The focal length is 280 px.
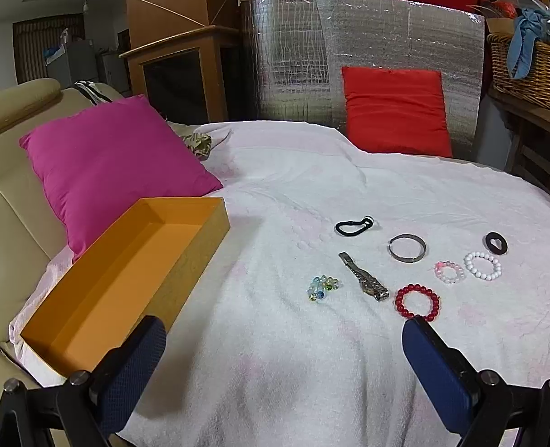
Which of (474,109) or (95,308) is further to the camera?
(474,109)

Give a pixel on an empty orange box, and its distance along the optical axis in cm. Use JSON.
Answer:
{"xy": [132, 271], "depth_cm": 42.3}

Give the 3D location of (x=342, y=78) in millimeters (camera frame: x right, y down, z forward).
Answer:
(276, -601, 1017)

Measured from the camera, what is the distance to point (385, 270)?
376mm

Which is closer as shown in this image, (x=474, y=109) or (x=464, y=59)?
(x=464, y=59)

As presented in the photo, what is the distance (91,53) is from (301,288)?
5.021 meters

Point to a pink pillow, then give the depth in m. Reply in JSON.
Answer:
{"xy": [112, 172], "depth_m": 0.494}

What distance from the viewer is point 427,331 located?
0.088m

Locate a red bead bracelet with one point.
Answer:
(417, 301)

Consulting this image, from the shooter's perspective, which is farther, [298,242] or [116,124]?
[116,124]

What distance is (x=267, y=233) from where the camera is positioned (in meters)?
0.475

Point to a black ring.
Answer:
[496,242]

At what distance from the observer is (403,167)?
68.8cm

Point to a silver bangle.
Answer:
(406,248)

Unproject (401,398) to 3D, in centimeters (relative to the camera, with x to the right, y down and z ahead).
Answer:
(13.0, 17.8, 22.3)

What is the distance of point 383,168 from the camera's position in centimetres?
68.0

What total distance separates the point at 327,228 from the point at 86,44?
195.47 inches

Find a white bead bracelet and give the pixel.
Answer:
(482, 265)

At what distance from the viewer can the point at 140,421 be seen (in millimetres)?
239

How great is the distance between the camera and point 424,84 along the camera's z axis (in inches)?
34.38

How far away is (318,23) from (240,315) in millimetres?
1095

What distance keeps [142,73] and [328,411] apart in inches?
48.92

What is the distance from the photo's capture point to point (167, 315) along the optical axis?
32.1 cm
